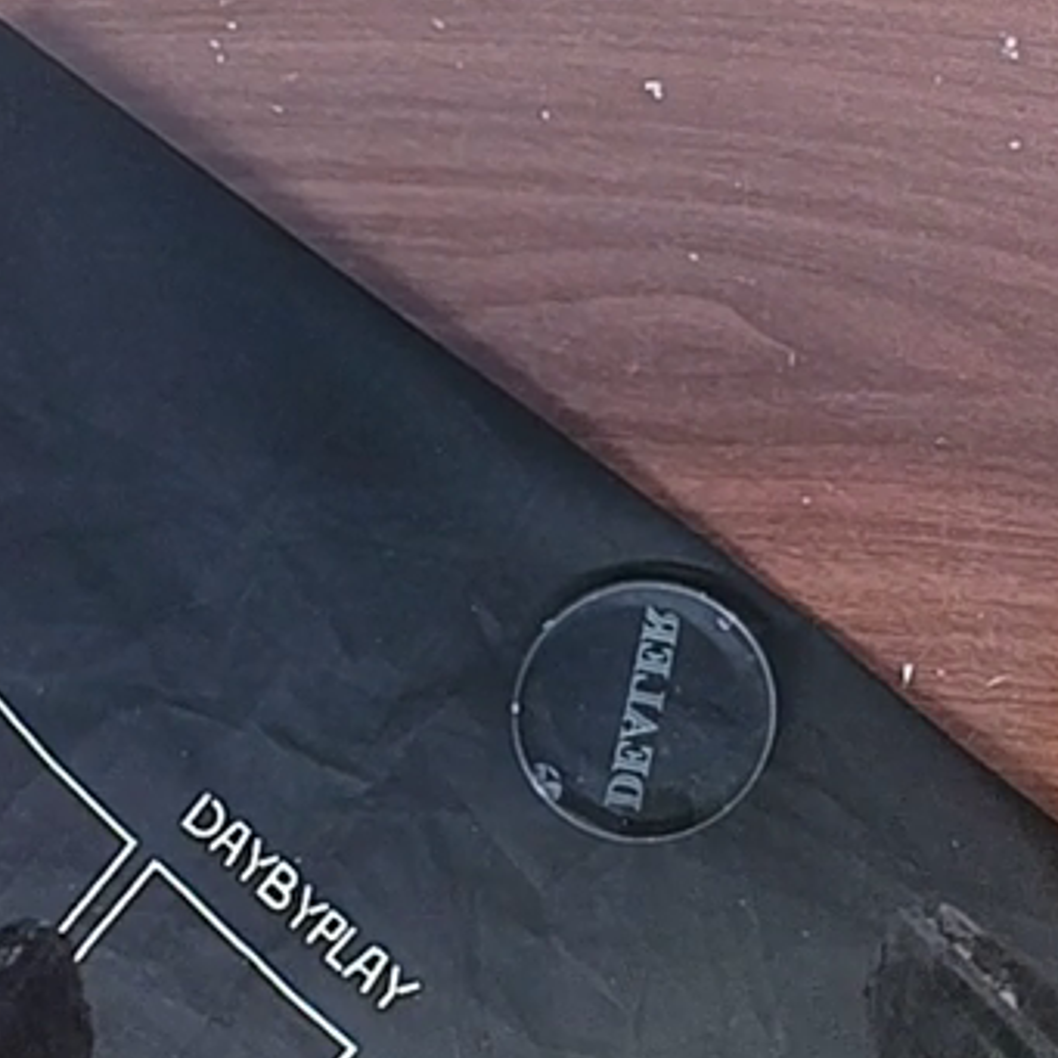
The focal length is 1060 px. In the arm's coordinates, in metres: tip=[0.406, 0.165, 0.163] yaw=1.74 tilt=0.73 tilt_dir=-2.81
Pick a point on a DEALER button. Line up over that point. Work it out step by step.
DEALER button: pixel (643, 708)
Where the gripper would land: (569, 854)
Offset right in the picture ~ 0.018 m
Offset up in the picture ~ 0.033 m
Picture right, in the arm's axes = (cos(yaw), sin(yaw)) = (cos(1.74), sin(1.74)) = (-0.168, 0.986)
Picture up, in the arm's axes = (-sin(yaw), cos(yaw)) = (-0.986, -0.168)
Move = offset right * picture right + offset up * picture up = 0.018 * (-0.168, 0.986) + 0.033 * (-0.986, -0.168) = (-0.036, 0.012) m
Goal = tip + move = (0.406, 0.165) + (-0.036, 0.012) = (0.370, 0.177) m
Length of the move = sqrt((-0.036)**2 + 0.012**2) = 0.038 m
Lined up already (within 0.02 m)? 0.038 >= 0.02, so no
